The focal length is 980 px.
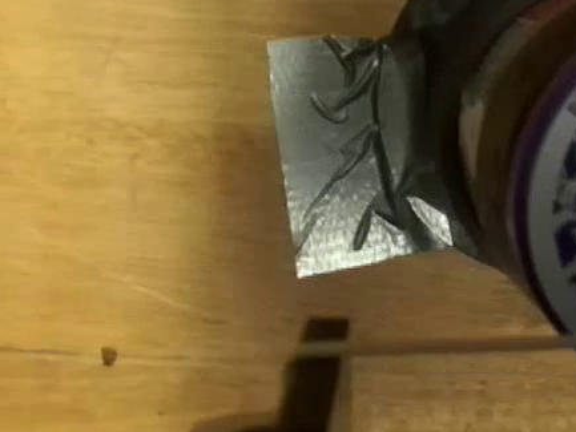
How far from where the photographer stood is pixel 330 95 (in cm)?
28.2

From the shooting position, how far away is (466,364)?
302 mm

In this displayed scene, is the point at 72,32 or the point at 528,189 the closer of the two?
the point at 528,189

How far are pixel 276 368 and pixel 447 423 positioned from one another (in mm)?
57

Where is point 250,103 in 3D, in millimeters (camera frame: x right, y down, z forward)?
(-10, -33, 286)

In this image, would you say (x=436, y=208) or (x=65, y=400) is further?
(x=65, y=400)

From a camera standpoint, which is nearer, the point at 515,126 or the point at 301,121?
the point at 515,126

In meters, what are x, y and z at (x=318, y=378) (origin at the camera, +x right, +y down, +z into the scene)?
(0.004, 0.023, 0.137)

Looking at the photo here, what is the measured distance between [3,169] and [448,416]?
15.4 centimetres

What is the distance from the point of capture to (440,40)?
0.266 metres

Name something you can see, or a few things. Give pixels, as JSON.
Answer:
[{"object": "thin pale rubber band", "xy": [452, 347]}]

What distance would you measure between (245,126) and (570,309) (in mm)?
151

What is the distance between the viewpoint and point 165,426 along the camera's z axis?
315mm

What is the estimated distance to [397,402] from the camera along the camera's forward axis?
30.7cm

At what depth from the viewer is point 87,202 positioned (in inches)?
11.75

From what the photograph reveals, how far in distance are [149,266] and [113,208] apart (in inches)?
0.80

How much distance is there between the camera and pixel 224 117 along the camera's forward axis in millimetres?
288

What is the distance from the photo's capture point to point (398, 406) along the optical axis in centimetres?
30.7
